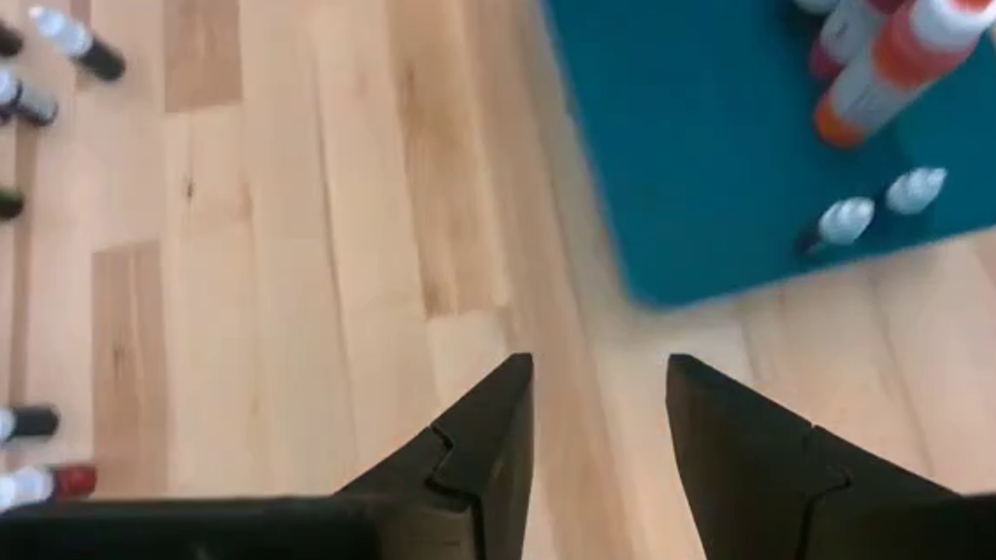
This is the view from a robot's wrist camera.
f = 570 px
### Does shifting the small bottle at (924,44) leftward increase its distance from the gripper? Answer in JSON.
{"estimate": false}

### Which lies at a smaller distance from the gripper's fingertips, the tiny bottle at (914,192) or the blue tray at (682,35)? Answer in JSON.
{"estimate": "tiny bottle"}

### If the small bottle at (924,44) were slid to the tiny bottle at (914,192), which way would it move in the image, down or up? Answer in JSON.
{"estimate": "down"}

